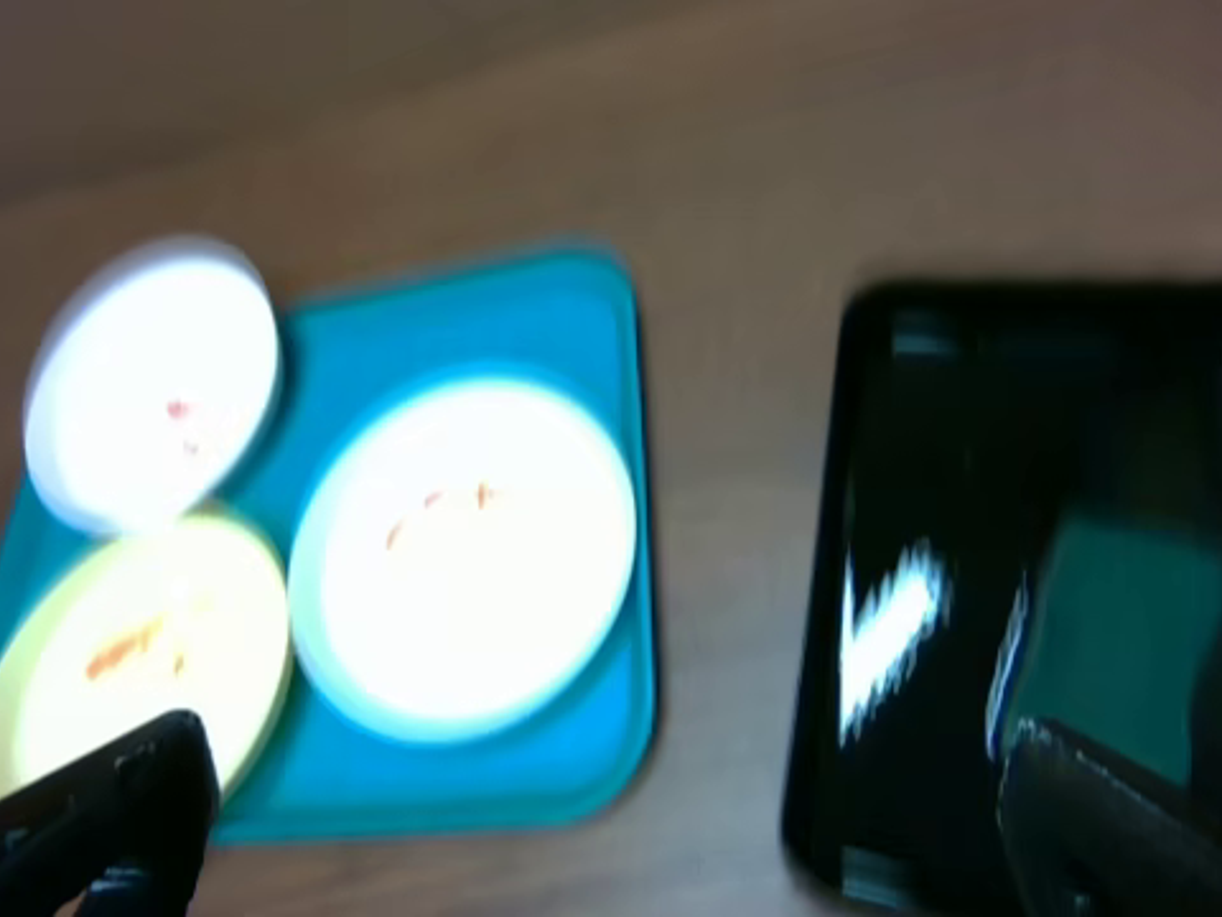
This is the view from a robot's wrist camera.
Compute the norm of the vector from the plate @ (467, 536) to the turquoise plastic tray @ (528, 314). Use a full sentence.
The Euclidean distance from the plate @ (467, 536) to the turquoise plastic tray @ (528, 314) measures 142 mm.

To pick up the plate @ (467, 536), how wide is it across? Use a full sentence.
The plate @ (467, 536) measures 185 mm across.

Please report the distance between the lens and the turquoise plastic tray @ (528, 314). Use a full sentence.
The range from the camera to the turquoise plastic tray @ (528, 314) is 492 mm.

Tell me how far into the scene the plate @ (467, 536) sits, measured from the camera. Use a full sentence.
Looking through the camera, the plate @ (467, 536) is about 433 mm away.

